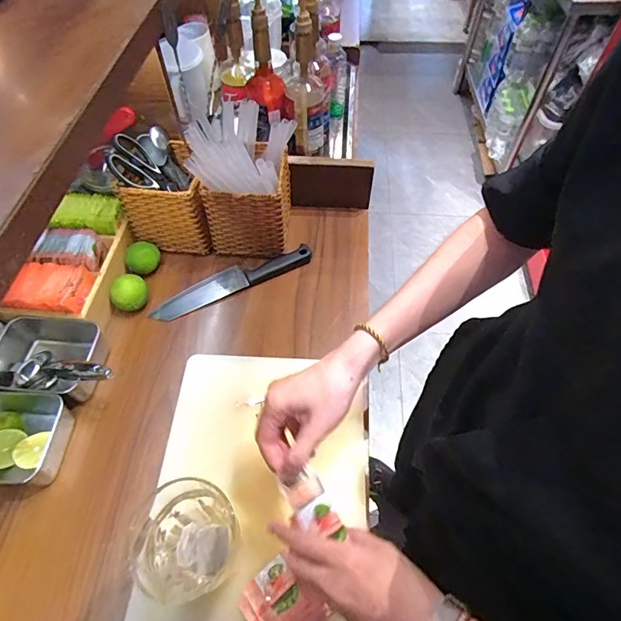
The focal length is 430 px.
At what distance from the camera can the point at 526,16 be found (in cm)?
151.9

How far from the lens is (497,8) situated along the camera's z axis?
1915mm

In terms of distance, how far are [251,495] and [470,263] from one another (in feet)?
1.19

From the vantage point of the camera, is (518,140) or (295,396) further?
(518,140)

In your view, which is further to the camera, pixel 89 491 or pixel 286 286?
pixel 286 286

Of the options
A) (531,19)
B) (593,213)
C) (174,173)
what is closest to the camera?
(593,213)

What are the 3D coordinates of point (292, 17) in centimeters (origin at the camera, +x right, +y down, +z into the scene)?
(-4.8, -76.3, 105.5)

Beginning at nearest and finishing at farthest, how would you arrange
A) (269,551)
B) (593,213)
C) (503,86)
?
(593,213)
(269,551)
(503,86)

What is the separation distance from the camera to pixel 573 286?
0.895ft

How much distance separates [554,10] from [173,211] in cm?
167.8

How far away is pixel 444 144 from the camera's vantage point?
6.769 feet

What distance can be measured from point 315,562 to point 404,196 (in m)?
1.68

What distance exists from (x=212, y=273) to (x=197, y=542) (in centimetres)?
39.1

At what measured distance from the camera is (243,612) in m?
0.45

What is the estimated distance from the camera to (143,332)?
0.63m

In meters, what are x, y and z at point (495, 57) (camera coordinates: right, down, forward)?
(0.803, -1.104, 1.801)

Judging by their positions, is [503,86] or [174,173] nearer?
[174,173]

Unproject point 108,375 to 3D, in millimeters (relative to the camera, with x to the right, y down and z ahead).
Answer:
(-243, 77, 513)

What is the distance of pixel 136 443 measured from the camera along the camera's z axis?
1.835 feet

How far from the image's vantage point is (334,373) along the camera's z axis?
1.267ft

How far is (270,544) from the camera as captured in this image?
497 mm

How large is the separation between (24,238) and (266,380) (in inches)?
13.52

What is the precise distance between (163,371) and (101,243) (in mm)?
226
